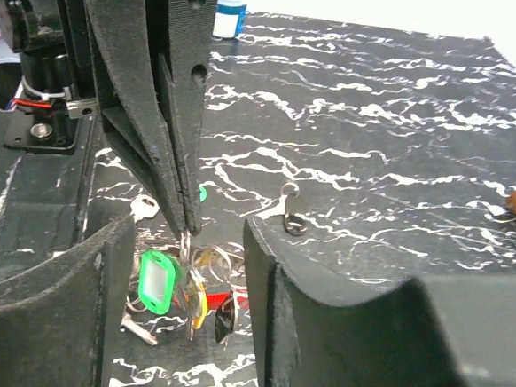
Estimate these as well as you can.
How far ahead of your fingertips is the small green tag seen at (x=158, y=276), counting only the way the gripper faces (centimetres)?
1.2 cm more.

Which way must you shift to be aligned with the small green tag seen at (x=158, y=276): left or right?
Left!

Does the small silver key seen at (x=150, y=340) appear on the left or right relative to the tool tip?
Left for the small silver key seen at (x=150, y=340).

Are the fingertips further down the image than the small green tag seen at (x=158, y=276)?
No.

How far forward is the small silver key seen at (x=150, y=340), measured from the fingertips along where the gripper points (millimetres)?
8 mm more.

